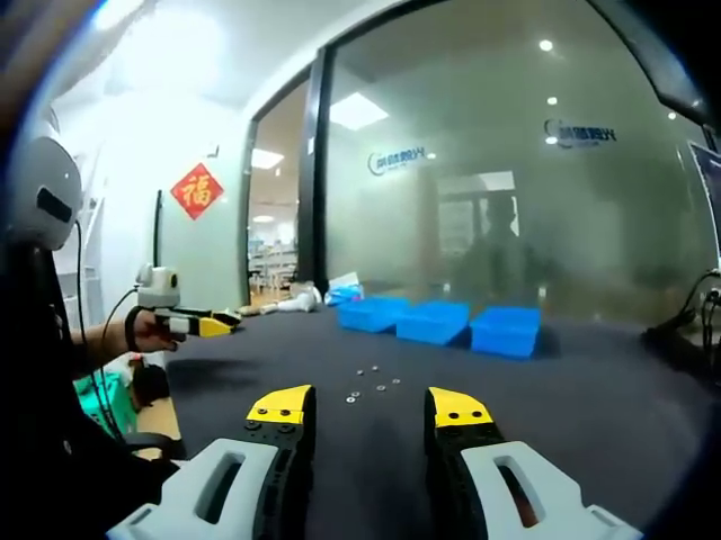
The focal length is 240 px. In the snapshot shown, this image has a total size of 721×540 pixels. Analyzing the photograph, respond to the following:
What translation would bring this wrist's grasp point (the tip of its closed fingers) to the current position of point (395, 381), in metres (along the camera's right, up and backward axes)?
(0.021, -0.083, -0.166)

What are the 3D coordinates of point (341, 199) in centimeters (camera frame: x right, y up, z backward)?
(-12.5, 33.0, -96.8)

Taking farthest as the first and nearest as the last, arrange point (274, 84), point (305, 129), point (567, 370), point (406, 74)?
1. point (274, 84)
2. point (305, 129)
3. point (406, 74)
4. point (567, 370)

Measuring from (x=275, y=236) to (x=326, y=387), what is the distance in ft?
4.531

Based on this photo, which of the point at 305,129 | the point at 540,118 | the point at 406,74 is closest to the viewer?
the point at 540,118

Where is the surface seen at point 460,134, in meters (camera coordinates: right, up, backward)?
(0.281, 0.454, -0.620)

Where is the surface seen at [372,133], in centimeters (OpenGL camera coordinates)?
(0.3, 58.2, -83.7)

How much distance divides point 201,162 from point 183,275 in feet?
2.836

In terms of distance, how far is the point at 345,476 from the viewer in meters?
0.133

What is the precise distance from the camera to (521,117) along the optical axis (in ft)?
1.586

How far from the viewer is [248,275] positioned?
1.697 m

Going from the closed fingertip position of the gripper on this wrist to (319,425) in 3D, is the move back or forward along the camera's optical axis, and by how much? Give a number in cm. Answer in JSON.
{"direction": "forward", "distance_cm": 7.1}

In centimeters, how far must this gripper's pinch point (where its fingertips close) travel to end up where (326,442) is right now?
11.6

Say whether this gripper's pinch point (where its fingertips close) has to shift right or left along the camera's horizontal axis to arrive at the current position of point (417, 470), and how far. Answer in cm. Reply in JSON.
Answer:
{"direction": "right", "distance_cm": 2.4}

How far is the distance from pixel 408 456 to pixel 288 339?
1.243 ft

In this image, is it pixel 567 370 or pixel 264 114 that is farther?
pixel 264 114

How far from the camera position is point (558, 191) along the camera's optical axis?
0.462m

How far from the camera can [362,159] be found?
0.882 meters

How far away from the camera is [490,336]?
353 mm

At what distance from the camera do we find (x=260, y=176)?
1.555m

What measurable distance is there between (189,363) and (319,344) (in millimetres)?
255

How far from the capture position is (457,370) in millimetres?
310

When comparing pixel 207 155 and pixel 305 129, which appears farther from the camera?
pixel 207 155

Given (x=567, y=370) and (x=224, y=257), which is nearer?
(x=567, y=370)

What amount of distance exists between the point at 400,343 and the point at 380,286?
44.2cm

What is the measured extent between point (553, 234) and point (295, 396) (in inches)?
26.33

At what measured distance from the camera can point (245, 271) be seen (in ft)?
5.512
